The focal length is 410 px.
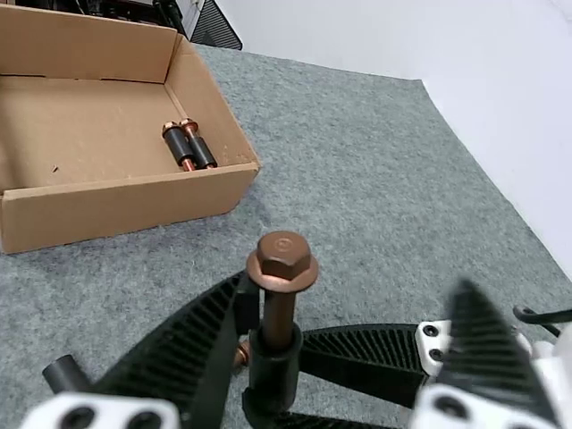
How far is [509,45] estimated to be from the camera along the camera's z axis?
0.635 metres

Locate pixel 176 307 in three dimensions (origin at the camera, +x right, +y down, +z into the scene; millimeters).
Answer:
(-76, 77, 316)

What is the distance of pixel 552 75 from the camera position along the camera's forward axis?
1.945 feet

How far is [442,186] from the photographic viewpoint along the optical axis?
0.563 metres

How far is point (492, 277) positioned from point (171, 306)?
37.0 centimetres

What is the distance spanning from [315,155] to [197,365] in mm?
439

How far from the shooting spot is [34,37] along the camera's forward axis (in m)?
0.367

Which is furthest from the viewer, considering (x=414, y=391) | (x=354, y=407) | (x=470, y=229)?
(x=470, y=229)

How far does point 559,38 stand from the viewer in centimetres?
57.8

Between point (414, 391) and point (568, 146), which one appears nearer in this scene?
point (414, 391)

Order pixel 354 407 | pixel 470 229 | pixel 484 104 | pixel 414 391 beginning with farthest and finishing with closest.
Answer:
pixel 484 104, pixel 470 229, pixel 354 407, pixel 414 391

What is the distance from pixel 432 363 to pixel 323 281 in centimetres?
24.1

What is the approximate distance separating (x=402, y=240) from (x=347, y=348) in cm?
32.1

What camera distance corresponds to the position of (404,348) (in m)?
0.160

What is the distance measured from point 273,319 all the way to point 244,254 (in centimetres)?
25.4

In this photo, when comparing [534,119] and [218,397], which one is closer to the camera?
[218,397]

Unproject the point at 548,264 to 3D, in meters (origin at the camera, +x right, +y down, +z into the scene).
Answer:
(0.359, 0.073, 0.533)

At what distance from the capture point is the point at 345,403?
0.314 meters

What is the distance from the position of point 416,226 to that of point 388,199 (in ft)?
0.152

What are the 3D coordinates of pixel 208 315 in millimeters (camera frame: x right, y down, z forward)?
(-17, 27, 103)

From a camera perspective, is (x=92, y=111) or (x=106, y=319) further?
(x=92, y=111)

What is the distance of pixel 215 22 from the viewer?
125.4cm

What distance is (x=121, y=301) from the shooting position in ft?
0.999
